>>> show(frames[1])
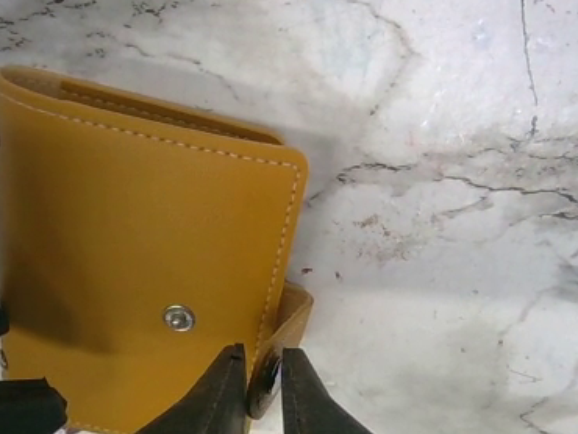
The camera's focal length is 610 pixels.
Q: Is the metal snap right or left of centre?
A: left
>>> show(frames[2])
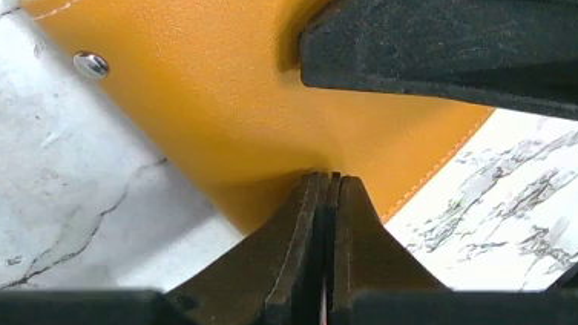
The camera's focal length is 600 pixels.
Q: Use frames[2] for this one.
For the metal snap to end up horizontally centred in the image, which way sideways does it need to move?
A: right
